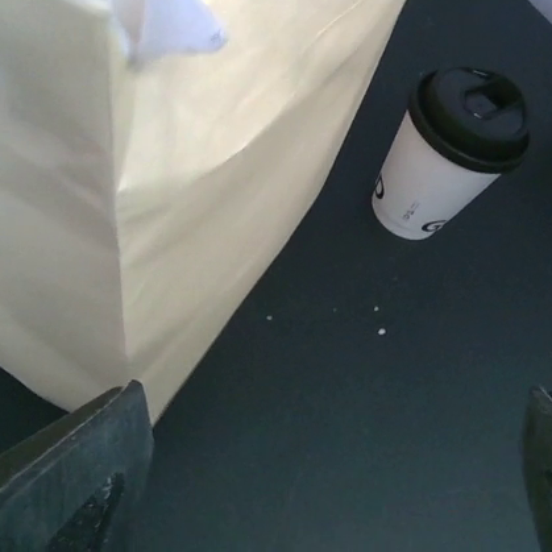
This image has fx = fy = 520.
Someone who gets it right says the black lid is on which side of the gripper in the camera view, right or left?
Right
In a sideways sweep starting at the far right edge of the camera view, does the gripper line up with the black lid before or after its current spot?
Before
